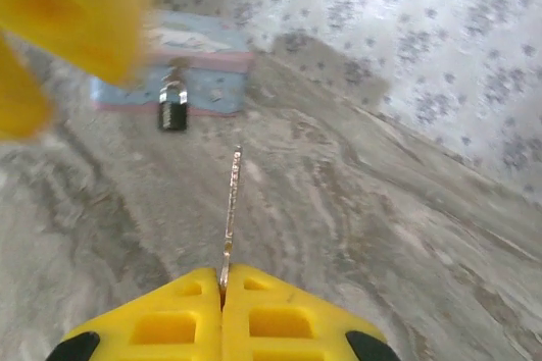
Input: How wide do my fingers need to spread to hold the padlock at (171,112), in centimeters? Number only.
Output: 3
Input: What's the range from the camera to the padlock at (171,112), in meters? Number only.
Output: 0.42
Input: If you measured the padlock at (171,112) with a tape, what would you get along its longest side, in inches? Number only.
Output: 2
